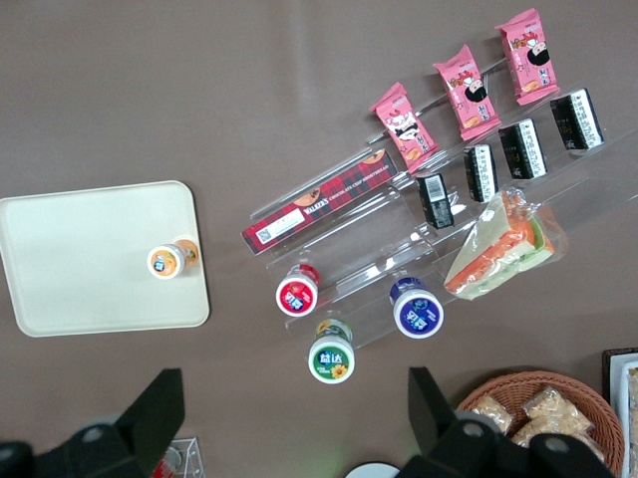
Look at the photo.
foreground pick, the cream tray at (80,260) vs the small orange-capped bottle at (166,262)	the small orange-capped bottle
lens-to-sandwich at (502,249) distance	41cm
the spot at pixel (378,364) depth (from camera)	70cm
